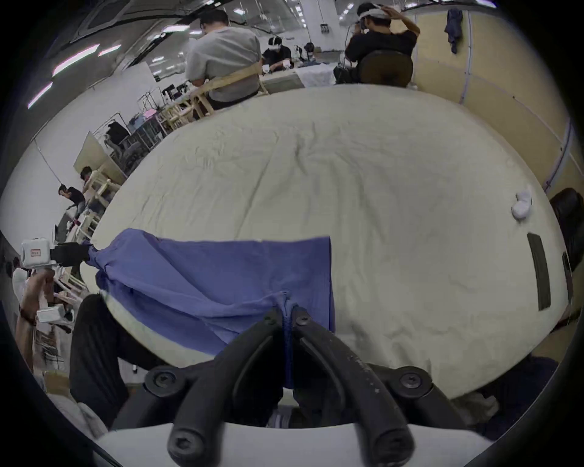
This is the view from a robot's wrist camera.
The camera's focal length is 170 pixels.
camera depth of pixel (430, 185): 22.6cm
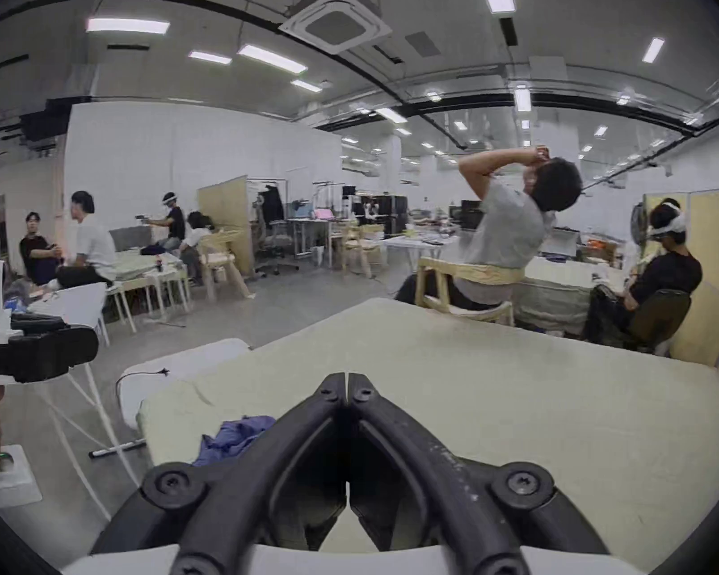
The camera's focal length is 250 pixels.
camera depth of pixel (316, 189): 558.9cm
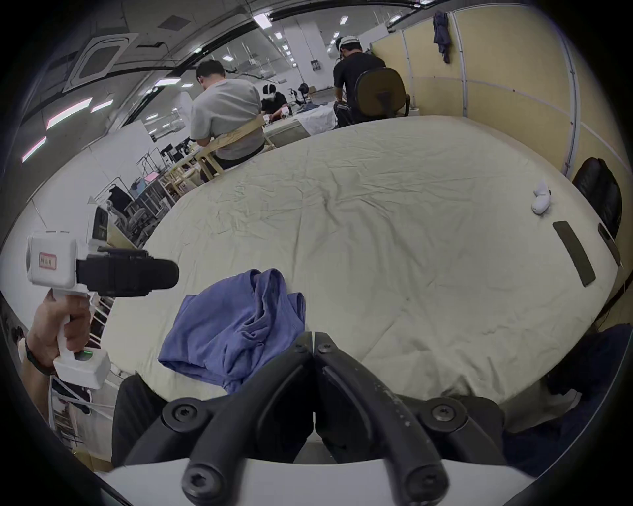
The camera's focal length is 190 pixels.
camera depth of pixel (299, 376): 7.2cm
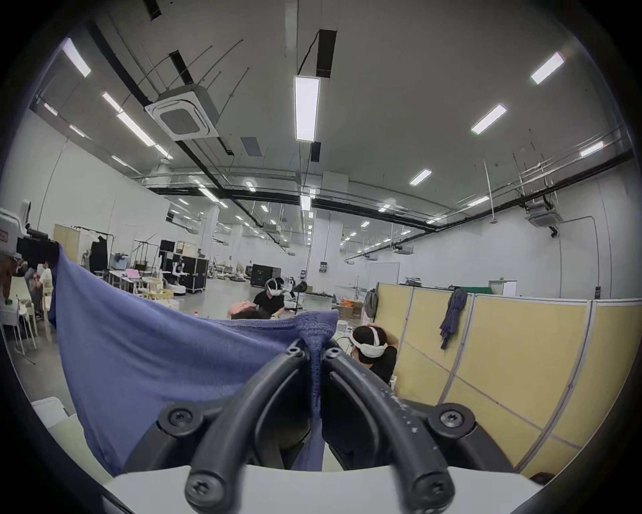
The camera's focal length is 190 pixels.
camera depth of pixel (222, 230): 823.8cm
